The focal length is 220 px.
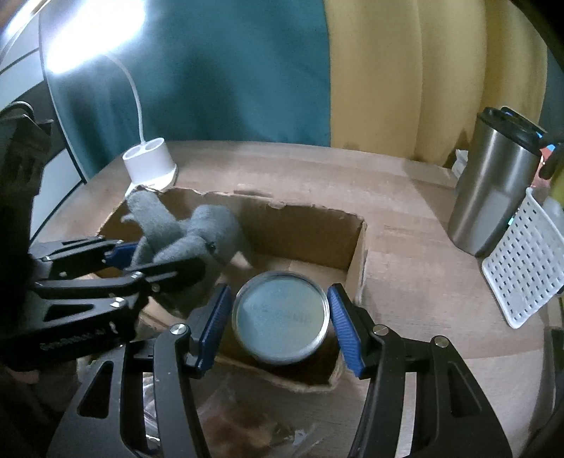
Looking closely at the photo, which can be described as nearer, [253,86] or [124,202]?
[124,202]

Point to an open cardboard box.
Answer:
(356,254)

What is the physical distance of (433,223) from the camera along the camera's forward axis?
232mm

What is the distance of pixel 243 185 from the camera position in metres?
0.318

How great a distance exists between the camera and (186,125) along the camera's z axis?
0.435 m

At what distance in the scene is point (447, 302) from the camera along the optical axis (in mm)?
160

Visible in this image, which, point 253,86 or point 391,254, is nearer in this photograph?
point 391,254

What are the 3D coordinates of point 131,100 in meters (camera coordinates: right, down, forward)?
(-0.387, -0.339, 0.391)

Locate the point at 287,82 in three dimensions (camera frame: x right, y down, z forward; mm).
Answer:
(13, -253, 308)

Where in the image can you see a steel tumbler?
(494,190)

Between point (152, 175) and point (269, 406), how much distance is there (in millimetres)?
374

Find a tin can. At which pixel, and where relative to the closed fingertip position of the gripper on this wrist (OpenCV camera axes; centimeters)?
[282, 317], offset (0.0, 0.2, -3.9)

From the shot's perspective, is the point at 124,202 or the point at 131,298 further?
the point at 124,202

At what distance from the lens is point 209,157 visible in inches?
15.55

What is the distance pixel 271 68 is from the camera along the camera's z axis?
292 millimetres

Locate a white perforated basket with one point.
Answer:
(525, 275)

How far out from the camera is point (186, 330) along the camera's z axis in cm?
7.2

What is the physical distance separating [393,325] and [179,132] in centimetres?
55.9

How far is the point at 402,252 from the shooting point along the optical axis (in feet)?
0.687

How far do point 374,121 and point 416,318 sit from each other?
31.1 cm

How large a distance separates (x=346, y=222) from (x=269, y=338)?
0.107 m
